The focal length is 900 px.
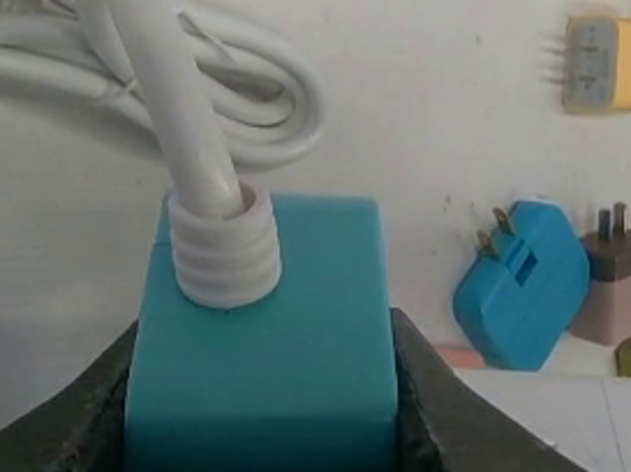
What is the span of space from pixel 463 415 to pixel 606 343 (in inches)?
13.10

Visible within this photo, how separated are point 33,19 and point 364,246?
14.5 cm

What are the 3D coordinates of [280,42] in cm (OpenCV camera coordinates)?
(-1.1, -6.2, 28.4)

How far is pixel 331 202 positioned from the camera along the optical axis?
0.127 meters

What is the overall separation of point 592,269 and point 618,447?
0.256m

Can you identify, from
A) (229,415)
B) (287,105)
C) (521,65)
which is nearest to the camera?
(229,415)

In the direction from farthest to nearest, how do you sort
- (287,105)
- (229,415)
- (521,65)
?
(521,65)
(287,105)
(229,415)

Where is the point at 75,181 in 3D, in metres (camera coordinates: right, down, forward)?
(-0.068, -0.016, 0.255)

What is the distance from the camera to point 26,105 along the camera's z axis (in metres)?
0.242

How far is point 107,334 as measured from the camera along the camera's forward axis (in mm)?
270

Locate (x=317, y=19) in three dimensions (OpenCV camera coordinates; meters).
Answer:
(0.001, -0.073, 0.300)

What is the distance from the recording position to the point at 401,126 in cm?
33.4

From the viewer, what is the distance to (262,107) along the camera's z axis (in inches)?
11.21

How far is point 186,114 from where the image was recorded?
103 millimetres

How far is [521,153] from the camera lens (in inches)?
15.03

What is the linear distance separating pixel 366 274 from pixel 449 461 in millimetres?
35

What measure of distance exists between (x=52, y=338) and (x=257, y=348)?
0.549 feet

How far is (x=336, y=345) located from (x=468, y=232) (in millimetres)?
267

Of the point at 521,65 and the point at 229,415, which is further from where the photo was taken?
the point at 521,65

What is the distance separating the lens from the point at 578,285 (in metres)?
0.395

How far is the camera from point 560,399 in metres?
0.163
